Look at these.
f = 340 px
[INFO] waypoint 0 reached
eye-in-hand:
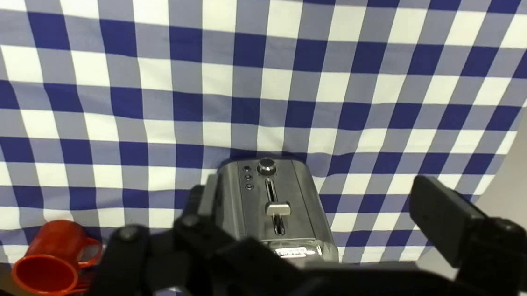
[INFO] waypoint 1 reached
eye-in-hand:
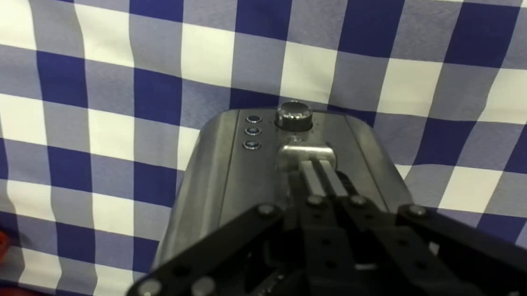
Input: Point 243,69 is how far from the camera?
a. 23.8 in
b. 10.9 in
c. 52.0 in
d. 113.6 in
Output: b.
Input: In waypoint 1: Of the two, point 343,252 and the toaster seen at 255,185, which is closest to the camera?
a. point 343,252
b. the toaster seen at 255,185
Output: a.
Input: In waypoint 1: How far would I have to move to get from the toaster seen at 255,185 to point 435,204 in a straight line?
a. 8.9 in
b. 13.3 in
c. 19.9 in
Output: a.
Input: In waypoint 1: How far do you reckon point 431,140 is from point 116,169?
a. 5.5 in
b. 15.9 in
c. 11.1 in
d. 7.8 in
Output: c.
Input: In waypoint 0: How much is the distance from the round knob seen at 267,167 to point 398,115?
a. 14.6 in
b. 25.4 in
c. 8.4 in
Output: c.
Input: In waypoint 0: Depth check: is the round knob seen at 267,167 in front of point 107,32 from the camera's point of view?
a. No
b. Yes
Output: a.
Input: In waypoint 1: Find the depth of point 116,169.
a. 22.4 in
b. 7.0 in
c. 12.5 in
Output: c.
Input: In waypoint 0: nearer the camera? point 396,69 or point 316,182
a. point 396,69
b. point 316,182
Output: a.
